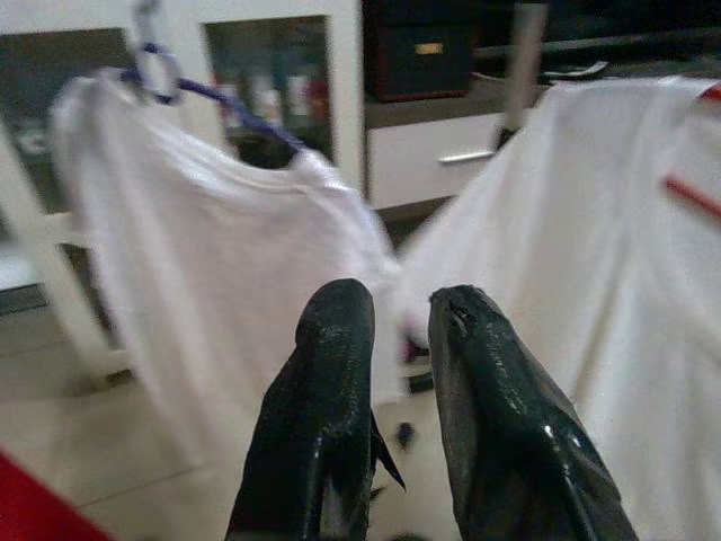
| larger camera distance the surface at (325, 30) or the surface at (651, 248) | The surface at (325, 30). |
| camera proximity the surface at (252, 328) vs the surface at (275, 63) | The surface at (252, 328). |
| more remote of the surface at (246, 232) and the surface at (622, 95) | The surface at (246, 232). |
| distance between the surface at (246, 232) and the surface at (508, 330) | 299 mm. |
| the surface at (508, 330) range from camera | 76 mm. |
